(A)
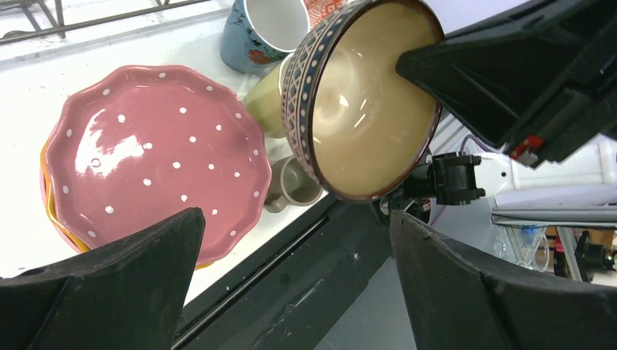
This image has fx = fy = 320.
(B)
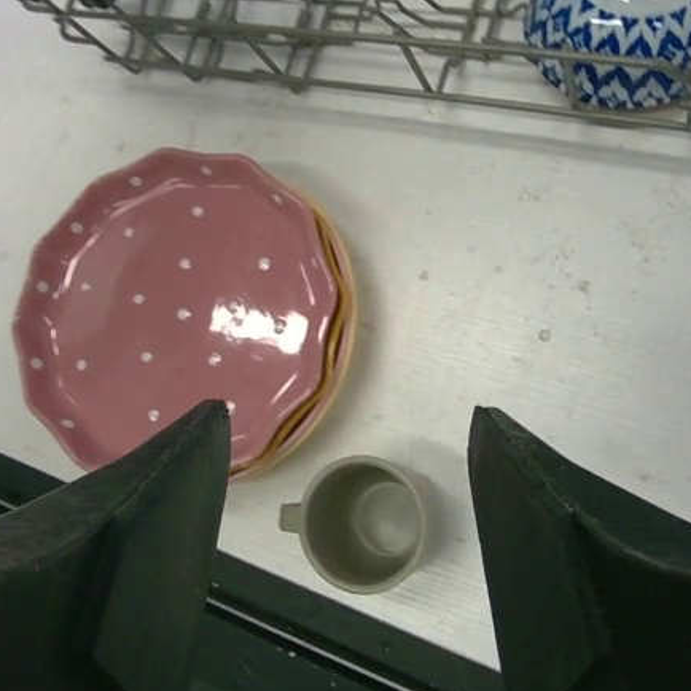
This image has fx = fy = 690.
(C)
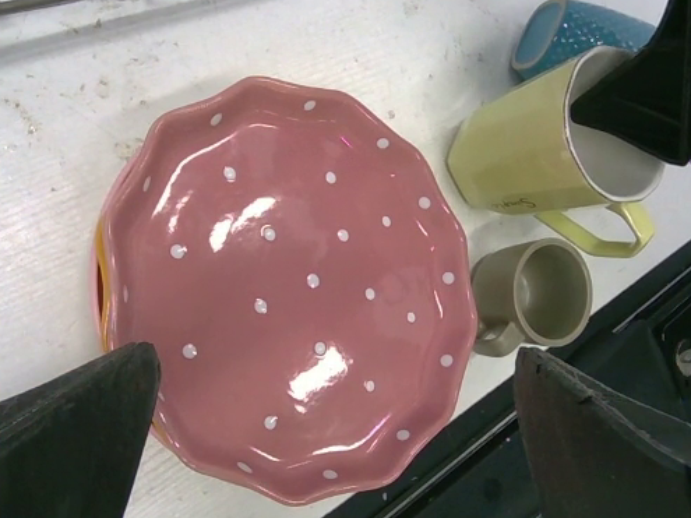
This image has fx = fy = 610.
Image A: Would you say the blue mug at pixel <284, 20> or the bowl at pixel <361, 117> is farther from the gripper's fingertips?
blue mug

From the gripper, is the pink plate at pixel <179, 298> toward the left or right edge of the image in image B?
left

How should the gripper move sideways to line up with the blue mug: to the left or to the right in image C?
right

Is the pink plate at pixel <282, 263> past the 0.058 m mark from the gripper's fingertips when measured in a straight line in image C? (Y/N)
Y.

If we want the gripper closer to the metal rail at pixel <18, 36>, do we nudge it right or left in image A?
left

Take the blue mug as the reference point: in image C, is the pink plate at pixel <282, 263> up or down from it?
down

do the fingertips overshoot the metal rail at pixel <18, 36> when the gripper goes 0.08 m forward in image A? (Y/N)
N.

